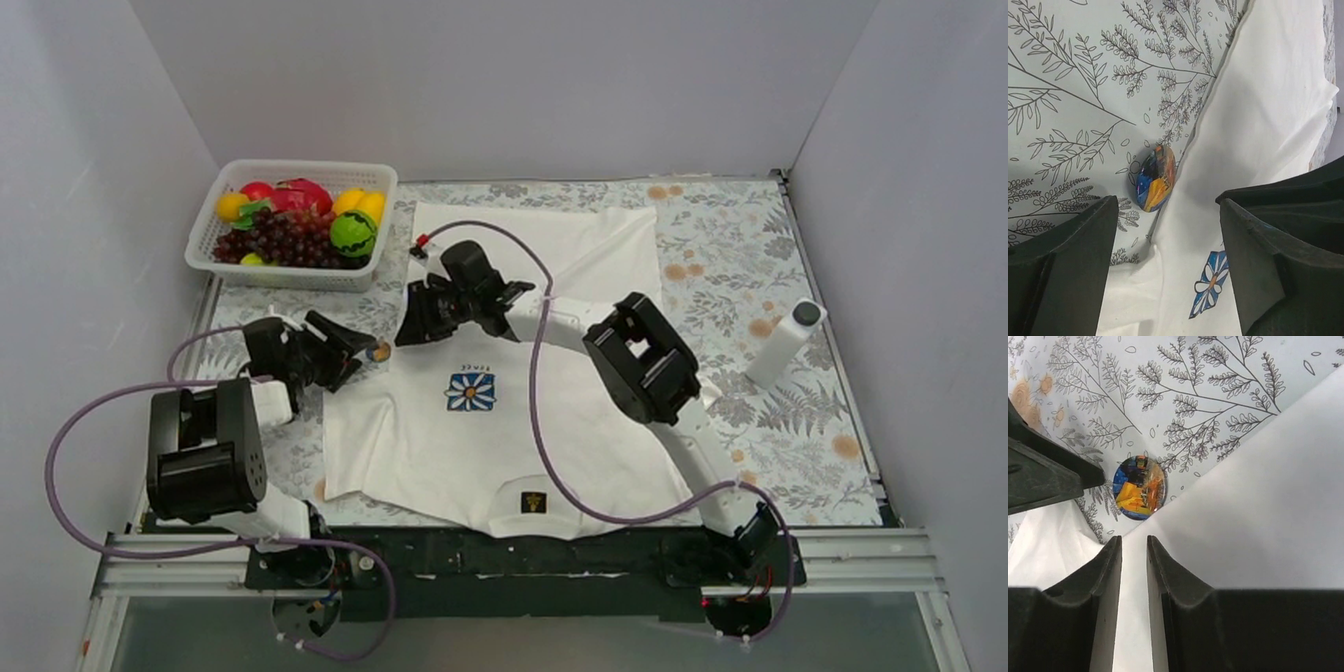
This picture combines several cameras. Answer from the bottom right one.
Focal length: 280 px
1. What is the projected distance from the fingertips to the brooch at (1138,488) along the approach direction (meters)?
0.049
